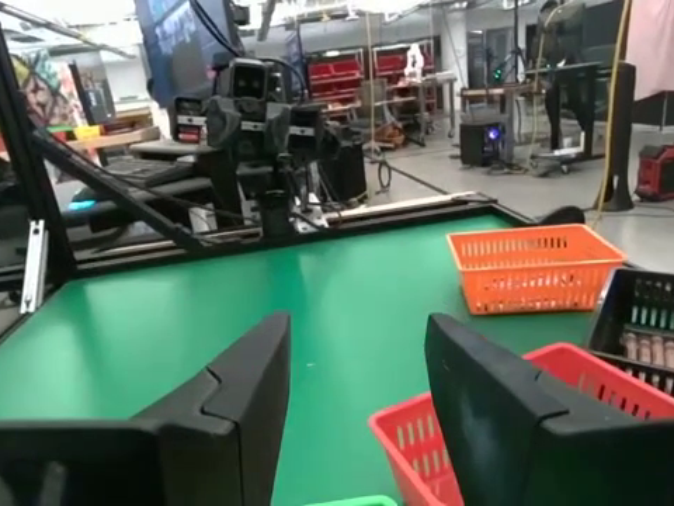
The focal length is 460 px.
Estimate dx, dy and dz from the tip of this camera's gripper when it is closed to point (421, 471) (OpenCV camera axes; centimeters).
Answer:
(4.8, 11.7, 17.6)

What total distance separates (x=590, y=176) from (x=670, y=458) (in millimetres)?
3538

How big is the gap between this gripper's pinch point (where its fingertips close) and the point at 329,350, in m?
0.388

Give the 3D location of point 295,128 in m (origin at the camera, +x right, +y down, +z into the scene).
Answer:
(-0.056, -0.167, 0.610)

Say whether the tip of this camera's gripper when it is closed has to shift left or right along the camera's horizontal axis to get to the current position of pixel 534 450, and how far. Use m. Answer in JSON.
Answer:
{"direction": "right", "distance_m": 0.021}

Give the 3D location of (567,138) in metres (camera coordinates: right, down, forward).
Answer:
(1.932, -0.960, 3.899)

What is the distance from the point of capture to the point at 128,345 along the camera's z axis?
53.8cm

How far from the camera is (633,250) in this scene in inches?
84.91

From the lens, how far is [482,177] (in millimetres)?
3350

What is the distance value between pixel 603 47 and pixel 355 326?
13.536 ft

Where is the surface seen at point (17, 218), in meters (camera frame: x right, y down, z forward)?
(-0.531, -0.057, 0.721)

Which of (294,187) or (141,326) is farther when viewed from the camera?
(294,187)

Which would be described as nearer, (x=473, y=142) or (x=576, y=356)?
(x=576, y=356)

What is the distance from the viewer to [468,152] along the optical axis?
12.587ft

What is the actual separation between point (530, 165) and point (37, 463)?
3.853 metres

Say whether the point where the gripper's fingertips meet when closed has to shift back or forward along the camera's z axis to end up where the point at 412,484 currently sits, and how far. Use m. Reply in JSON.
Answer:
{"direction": "forward", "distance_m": 0.121}

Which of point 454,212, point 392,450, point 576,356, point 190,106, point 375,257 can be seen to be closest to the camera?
point 392,450

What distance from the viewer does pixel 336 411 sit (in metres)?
0.397

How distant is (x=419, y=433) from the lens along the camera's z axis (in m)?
0.284

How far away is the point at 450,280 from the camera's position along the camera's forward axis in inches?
23.99

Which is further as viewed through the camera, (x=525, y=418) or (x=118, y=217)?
(x=118, y=217)

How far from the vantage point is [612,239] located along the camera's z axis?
7.511ft

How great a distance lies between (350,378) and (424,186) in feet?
9.786

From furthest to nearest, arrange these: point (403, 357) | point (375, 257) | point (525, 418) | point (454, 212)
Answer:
point (454, 212), point (375, 257), point (403, 357), point (525, 418)

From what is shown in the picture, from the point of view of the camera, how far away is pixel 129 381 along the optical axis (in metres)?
0.466

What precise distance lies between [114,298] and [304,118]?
15.32 inches

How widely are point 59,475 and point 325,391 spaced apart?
1.335 feet
